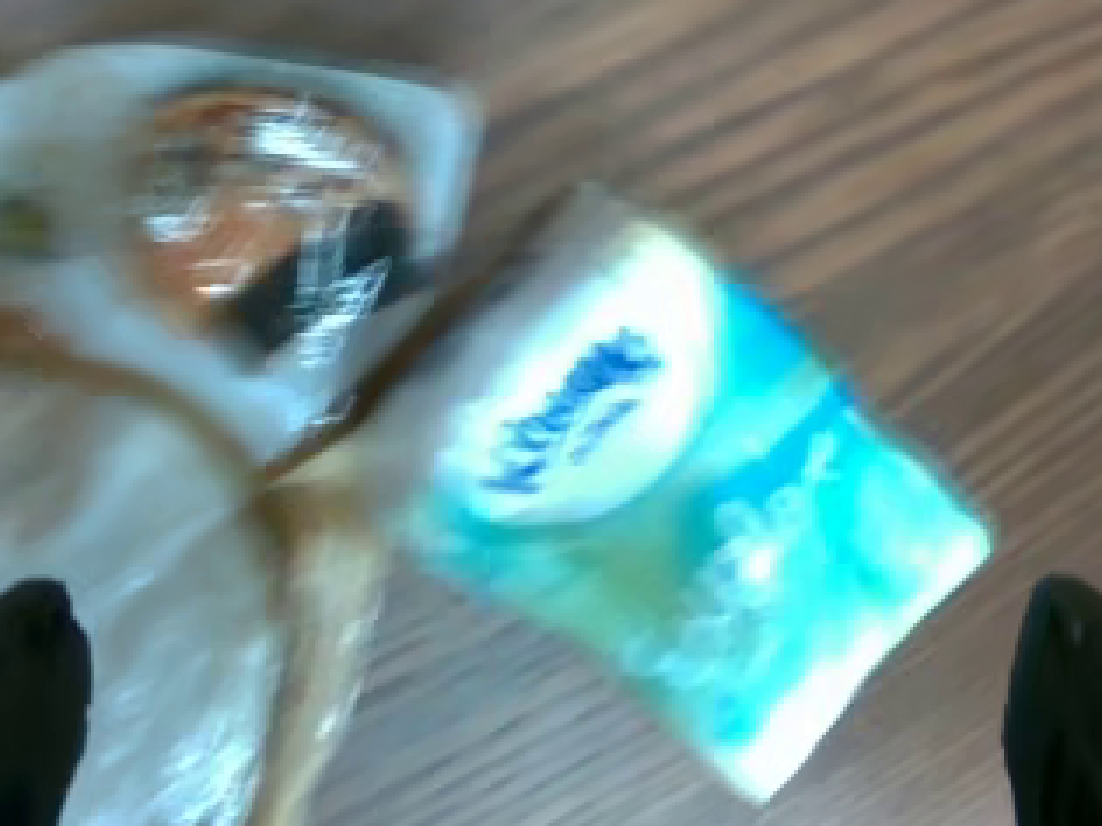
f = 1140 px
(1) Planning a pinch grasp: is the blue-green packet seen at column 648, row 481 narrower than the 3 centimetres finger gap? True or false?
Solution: False
